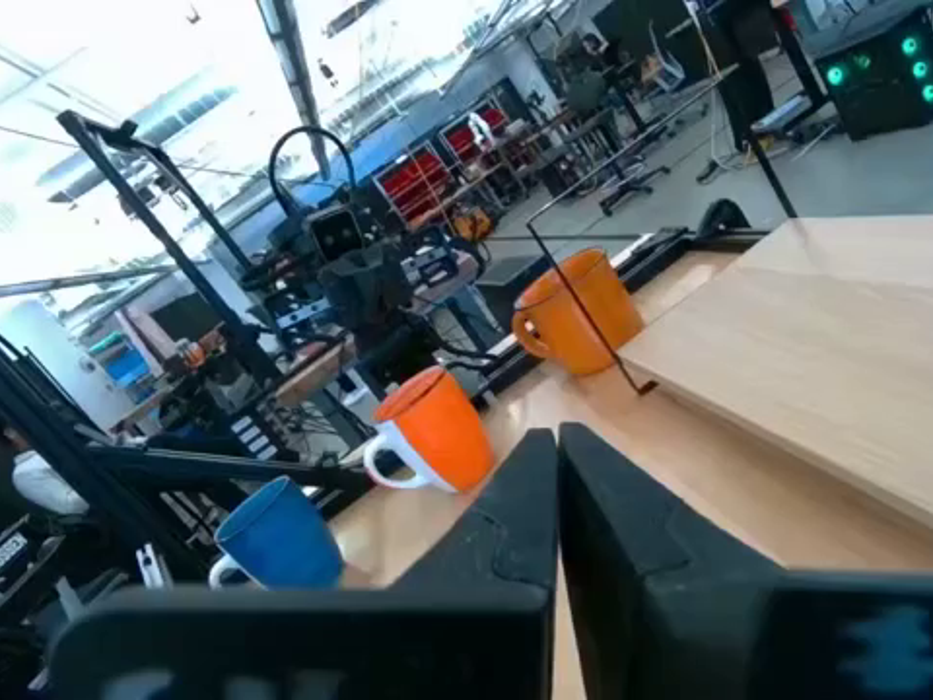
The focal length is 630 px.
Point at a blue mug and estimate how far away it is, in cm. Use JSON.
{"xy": [275, 541], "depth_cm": 57.7}
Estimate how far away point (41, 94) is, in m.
3.58
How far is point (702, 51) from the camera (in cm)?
397.2
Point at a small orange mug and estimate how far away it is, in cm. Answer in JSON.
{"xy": [568, 343], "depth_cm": 64.6}
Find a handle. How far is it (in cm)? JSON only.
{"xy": [380, 444], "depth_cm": 59.9}
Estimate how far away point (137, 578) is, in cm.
69.3
